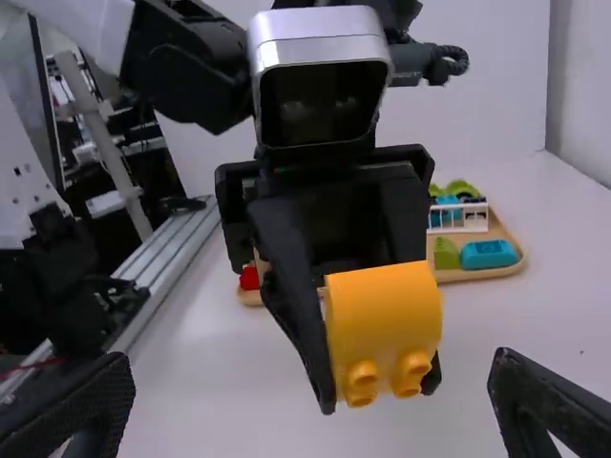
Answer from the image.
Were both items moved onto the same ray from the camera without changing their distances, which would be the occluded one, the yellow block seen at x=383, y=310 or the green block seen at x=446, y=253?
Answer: the green block
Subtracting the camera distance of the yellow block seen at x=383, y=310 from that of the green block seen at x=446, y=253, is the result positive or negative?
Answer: positive
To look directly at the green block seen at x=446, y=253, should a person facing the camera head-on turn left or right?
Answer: left
